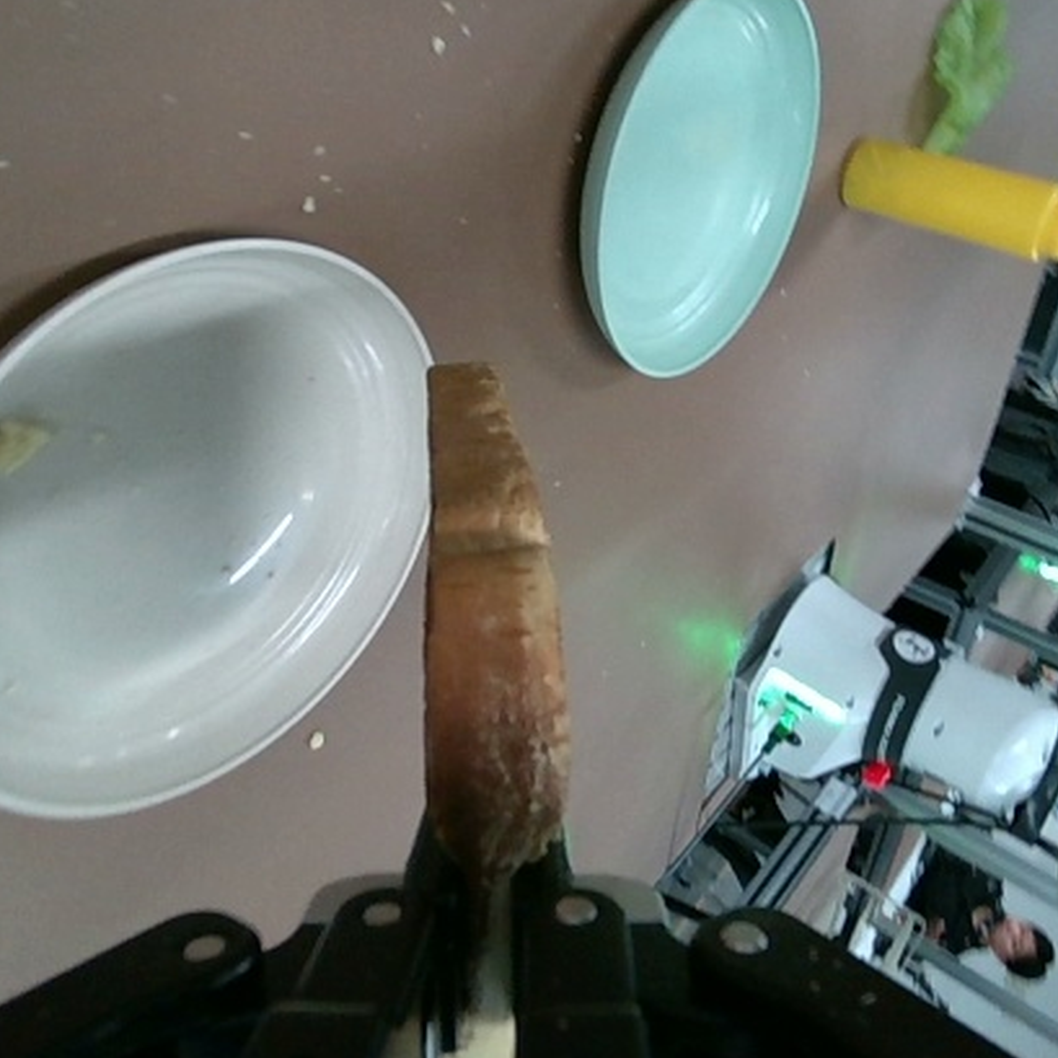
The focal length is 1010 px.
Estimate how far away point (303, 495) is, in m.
0.385
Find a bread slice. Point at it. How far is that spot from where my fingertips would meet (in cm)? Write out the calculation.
Where the fingertips would meet: at (496, 832), depth ≈ 16.4 cm
Bread slice: at (495, 694), depth ≈ 12.5 cm
Ahead = object depth - fingertip depth = 12.5 - 16.4 = -3.9 cm
Right of the fingertips ≈ 0.2 cm
Down from the fingertips ≈ -3.2 cm
Total distance = √(ahead² + right² + down²) = √((-3.9)² + 0.2² + (-3.2)²) = 5.0 cm
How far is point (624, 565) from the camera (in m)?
0.653
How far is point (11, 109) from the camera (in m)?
0.257
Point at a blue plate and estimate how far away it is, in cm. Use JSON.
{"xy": [702, 151], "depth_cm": 52.5}
